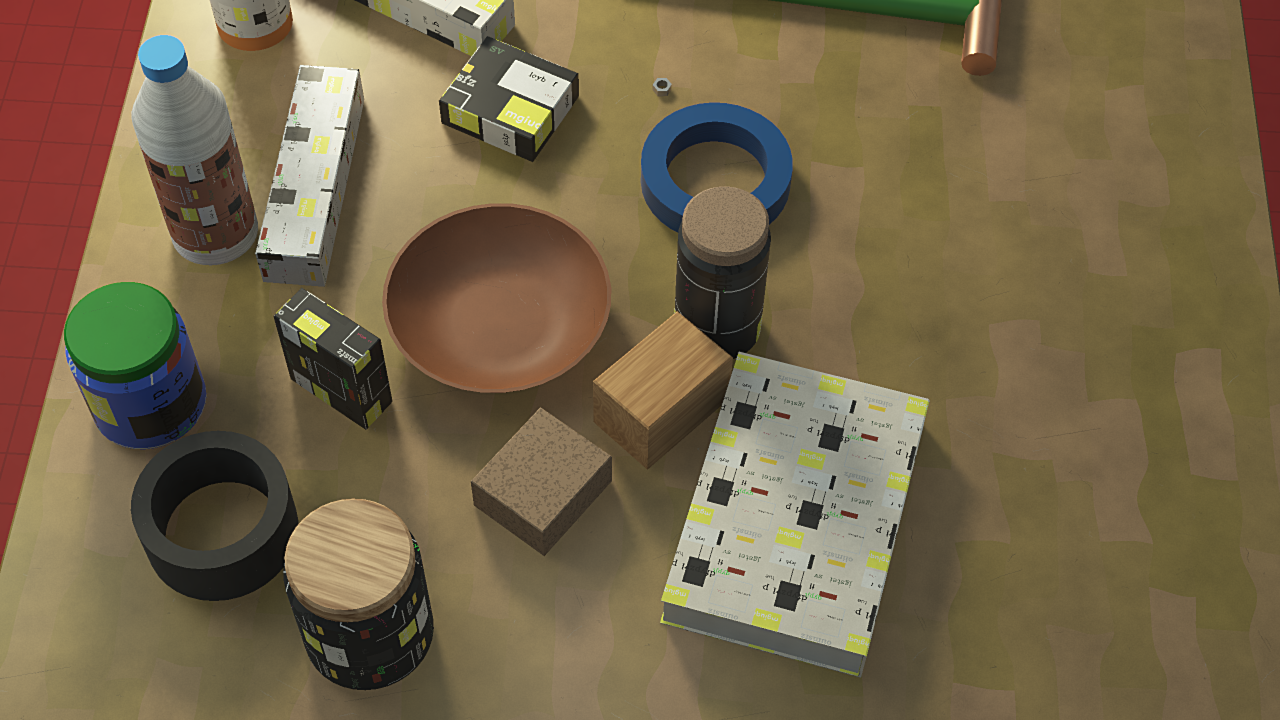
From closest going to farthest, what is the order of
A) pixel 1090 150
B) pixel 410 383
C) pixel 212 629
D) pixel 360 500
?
pixel 360 500, pixel 212 629, pixel 410 383, pixel 1090 150

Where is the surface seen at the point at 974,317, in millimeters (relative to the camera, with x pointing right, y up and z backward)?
(242, 31, -1393)

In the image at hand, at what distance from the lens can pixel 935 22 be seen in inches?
60.79

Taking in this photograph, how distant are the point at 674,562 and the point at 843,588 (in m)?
0.11

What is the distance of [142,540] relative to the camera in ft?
4.06

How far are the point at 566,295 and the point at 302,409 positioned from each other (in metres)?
0.20

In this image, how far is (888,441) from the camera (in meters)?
1.30

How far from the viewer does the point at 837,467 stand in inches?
50.65

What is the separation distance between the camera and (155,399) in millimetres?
1277

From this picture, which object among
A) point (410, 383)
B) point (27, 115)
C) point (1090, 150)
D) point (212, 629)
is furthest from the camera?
point (27, 115)

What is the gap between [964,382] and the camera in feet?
4.47

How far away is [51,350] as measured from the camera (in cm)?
212.2

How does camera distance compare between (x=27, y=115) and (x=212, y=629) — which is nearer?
(x=212, y=629)

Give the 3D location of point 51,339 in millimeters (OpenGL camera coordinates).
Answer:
(-651, 23, -2129)

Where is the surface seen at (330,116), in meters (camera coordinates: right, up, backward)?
(-0.231, 0.182, -1.439)

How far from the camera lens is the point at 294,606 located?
1162mm

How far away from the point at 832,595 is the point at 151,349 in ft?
1.54

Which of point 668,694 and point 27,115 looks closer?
point 668,694

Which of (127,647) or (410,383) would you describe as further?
(410,383)

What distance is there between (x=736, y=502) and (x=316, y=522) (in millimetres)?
279

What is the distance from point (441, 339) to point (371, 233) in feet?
0.37

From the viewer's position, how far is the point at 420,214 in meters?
1.44

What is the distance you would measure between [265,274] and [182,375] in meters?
0.14
